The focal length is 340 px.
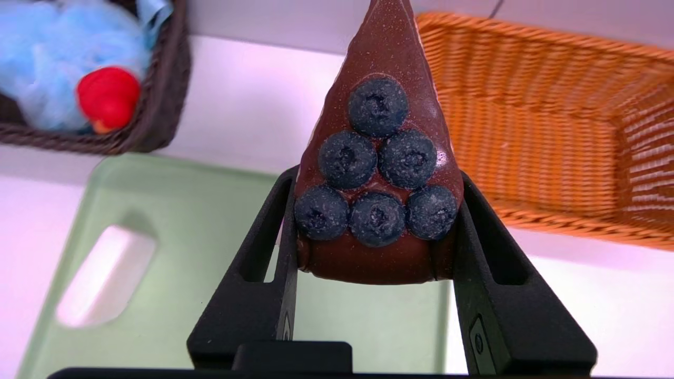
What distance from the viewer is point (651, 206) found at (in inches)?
12.86

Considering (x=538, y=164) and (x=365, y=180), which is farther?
(x=538, y=164)

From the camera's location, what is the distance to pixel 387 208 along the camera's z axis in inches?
3.90

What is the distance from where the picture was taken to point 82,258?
34.2 centimetres

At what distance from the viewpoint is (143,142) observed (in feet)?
1.053

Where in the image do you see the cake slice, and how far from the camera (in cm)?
[376,174], 10.3 cm

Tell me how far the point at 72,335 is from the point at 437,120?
392 millimetres

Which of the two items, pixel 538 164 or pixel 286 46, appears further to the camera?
pixel 286 46

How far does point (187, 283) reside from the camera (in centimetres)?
33.7

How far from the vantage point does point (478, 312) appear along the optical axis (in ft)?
0.282

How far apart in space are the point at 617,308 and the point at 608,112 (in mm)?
209

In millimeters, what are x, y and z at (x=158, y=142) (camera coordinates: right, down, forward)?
(-188, -51, 354)

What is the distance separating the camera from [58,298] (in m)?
0.331

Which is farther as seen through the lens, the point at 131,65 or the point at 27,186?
the point at 27,186

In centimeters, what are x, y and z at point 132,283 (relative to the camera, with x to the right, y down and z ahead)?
(-19.8, 8.8, 32.5)

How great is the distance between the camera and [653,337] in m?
0.333

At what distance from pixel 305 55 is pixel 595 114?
0.341m

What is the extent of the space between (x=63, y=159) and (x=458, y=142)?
1.425 ft
